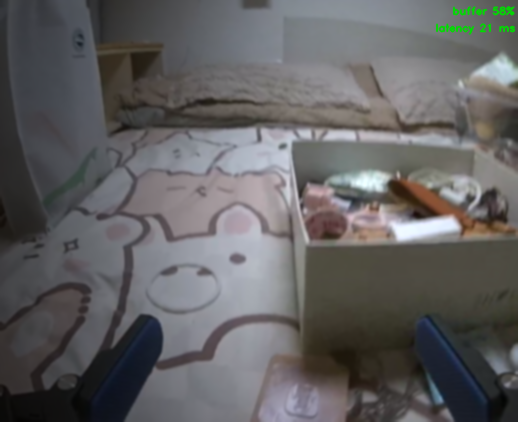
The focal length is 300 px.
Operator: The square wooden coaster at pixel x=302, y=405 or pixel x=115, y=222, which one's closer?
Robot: Closer: the square wooden coaster at pixel x=302, y=405
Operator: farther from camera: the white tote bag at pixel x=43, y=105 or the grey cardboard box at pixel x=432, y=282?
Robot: The white tote bag is deeper.
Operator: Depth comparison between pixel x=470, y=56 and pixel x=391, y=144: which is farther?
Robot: Pixel x=470, y=56 lies farther out.
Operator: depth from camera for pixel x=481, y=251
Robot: That's 17.7 cm.
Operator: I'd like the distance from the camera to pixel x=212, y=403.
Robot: It's 18.8 cm away.
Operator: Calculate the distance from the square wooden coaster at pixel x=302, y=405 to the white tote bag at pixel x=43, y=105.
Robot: Just about 49.1 cm.
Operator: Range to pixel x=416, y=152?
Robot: Maybe 40.3 cm.
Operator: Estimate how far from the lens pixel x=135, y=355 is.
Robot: It's about 8.7 cm away.
